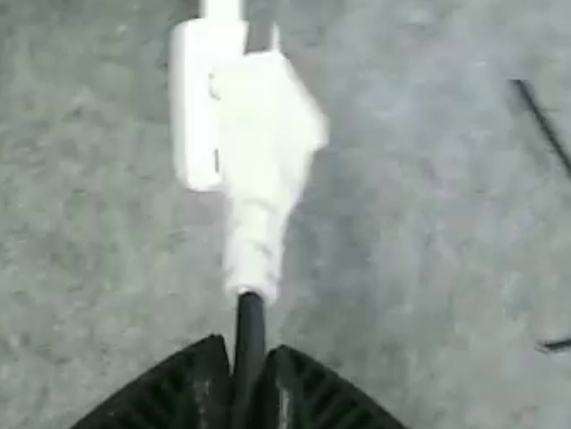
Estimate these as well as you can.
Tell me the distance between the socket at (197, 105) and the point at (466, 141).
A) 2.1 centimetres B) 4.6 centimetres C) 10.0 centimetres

C) 10.0 centimetres

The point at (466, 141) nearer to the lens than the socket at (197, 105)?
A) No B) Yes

A) No

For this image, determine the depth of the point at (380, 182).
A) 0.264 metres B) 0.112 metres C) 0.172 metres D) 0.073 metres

A) 0.264 metres

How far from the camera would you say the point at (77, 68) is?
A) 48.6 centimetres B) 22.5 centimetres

B) 22.5 centimetres

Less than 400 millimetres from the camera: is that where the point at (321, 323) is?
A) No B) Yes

B) Yes

